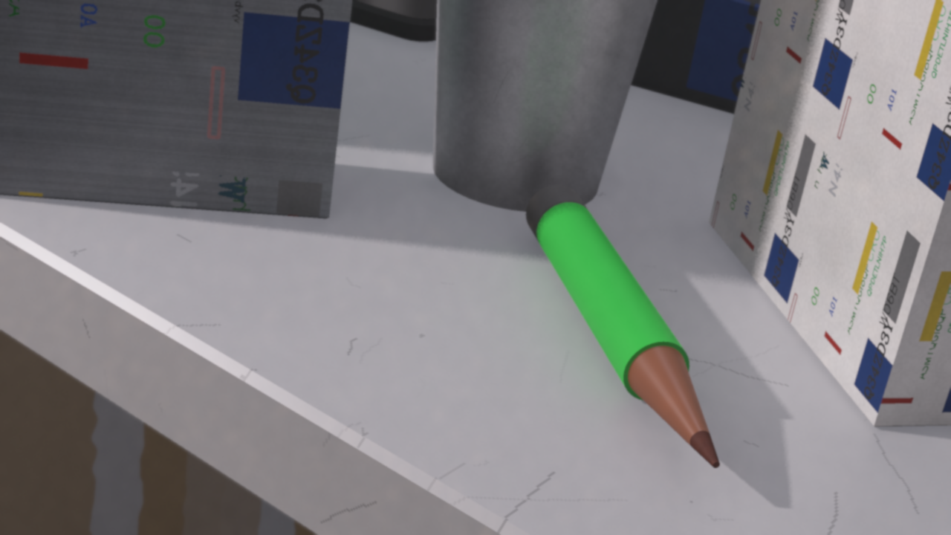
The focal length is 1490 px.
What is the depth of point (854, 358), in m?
0.339
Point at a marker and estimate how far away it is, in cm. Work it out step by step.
Position in the image: (619, 313)
Edges: (601, 347), (656, 310)
Size in the image = √((656 - 601)² + (347 - 310)²) = 66 px
Real size ≈ 1.5 cm
Distance from the camera = focal length · real size / size in the image = 1490 · 1.5 / 66 = 33.9 cm
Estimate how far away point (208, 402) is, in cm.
32.5
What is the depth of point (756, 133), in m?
0.388
